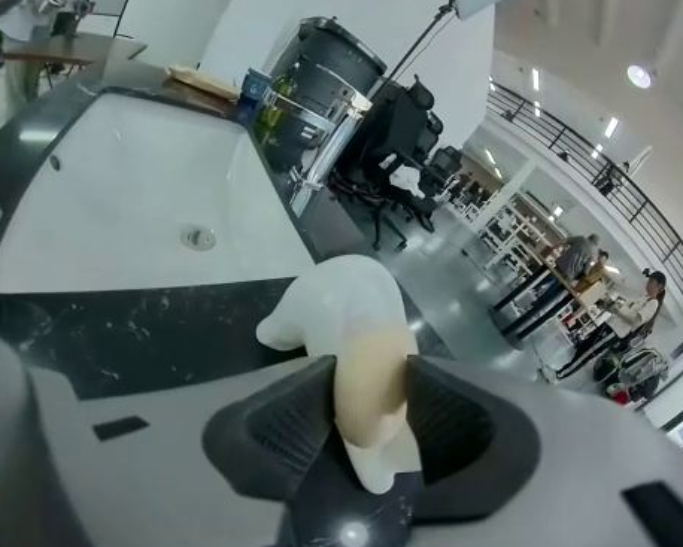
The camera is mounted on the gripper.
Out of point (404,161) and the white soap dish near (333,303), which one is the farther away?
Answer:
point (404,161)
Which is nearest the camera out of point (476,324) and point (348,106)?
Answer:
point (348,106)
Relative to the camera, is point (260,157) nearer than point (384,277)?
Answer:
no
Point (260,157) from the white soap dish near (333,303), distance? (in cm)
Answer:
38.1
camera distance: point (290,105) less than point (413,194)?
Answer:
yes
